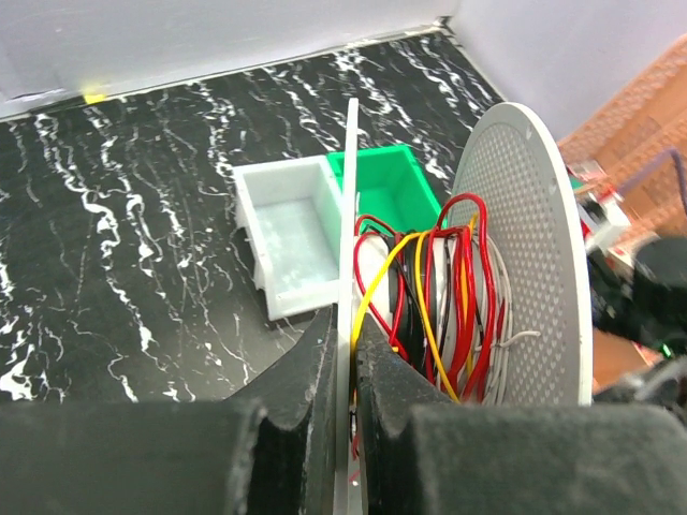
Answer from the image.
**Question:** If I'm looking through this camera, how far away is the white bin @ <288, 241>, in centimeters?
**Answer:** The white bin @ <288, 241> sits about 61.0cm away.

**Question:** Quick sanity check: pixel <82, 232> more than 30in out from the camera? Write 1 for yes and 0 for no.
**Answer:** 0

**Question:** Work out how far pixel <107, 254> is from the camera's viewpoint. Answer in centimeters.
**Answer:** Close to 55.1cm.

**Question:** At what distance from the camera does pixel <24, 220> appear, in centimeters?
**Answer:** It's roughly 55.0cm from the lens.

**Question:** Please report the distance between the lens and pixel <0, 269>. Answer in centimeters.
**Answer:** It's about 51.5cm away.

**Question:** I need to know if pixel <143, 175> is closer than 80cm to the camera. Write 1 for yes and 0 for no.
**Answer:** 1

